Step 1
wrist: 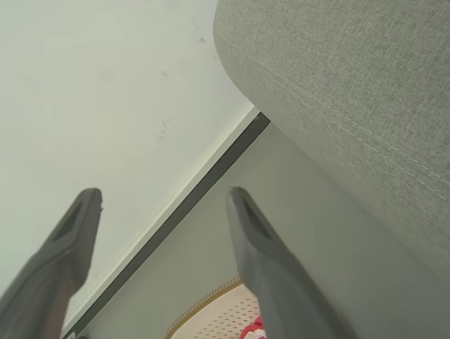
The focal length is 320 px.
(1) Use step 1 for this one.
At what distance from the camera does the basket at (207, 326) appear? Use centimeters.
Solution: 51.8 cm
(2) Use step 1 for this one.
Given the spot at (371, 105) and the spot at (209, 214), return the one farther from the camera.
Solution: The spot at (209, 214)
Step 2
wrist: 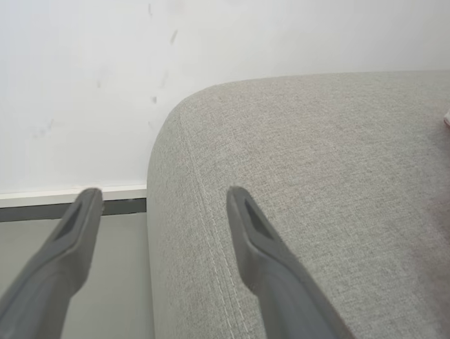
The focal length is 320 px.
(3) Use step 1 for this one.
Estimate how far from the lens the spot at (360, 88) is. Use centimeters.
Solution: 21.9 cm
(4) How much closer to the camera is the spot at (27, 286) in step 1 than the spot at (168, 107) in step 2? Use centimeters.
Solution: 46.1 cm
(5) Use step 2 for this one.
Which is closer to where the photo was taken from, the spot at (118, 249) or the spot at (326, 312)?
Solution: The spot at (326, 312)
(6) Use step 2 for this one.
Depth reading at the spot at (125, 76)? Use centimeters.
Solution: 48.0 cm
